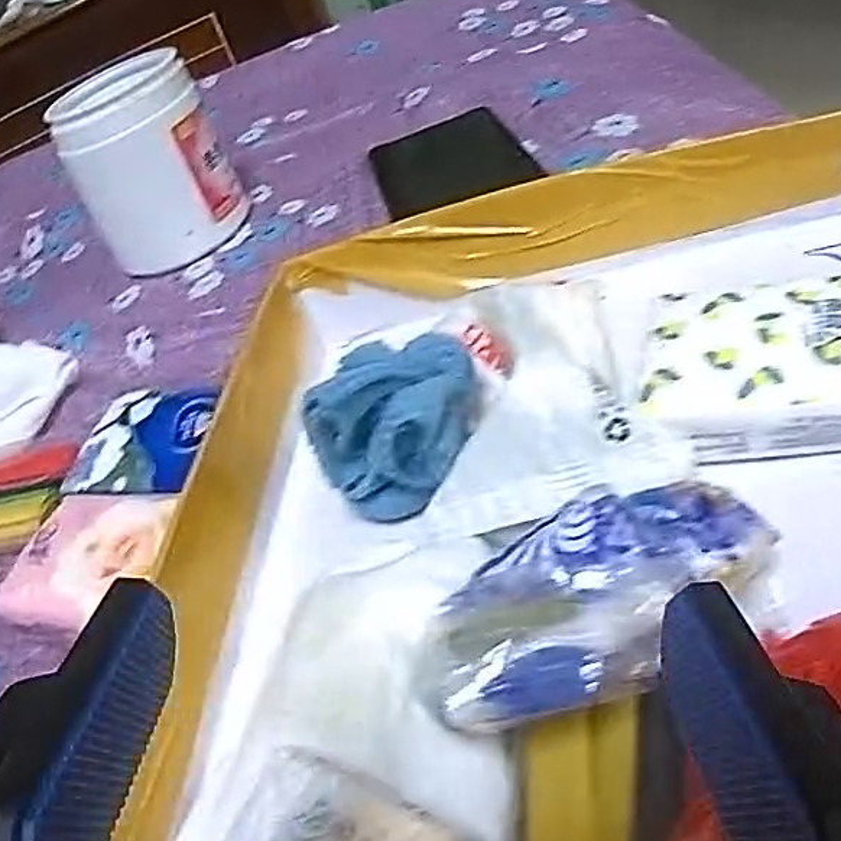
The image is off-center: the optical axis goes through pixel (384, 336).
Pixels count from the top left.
where is the lemon-print tissue pack relative to the camera? answer as x, y, z in millimeters, using x right, y down, z forward.
[100, 1, 228]
